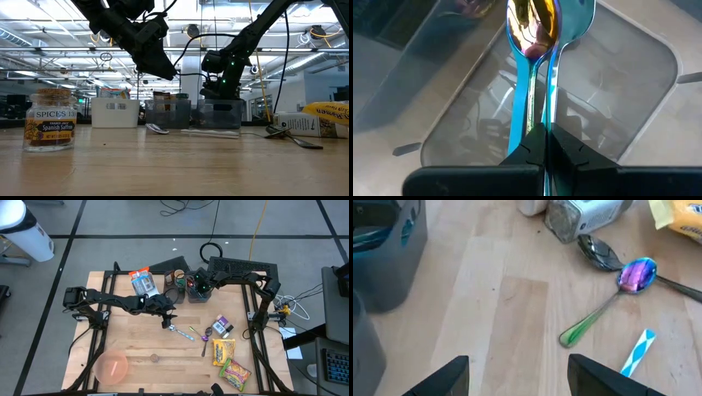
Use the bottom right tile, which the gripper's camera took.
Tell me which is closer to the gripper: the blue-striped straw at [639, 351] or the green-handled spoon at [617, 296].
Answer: The blue-striped straw
